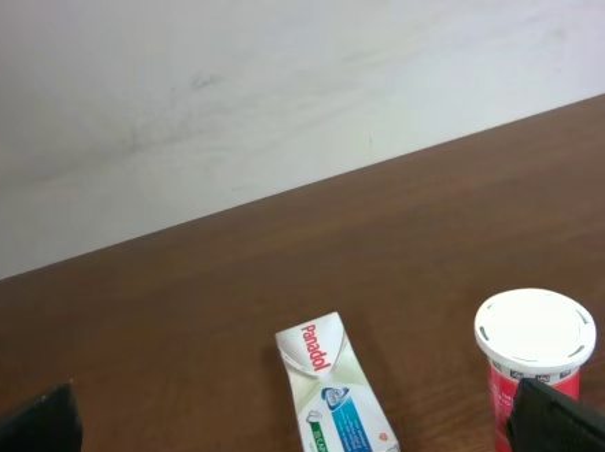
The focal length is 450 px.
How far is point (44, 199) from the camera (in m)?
0.602
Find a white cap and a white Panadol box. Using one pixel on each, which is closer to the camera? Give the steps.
White cap: at (534, 323), depth ≈ 14.5 cm
White Panadol box: at (347, 437), depth ≈ 24.9 cm
Compare the depths: 14.5 < 24.9
Closer: white cap
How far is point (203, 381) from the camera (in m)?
0.359
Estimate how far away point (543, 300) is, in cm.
15.0
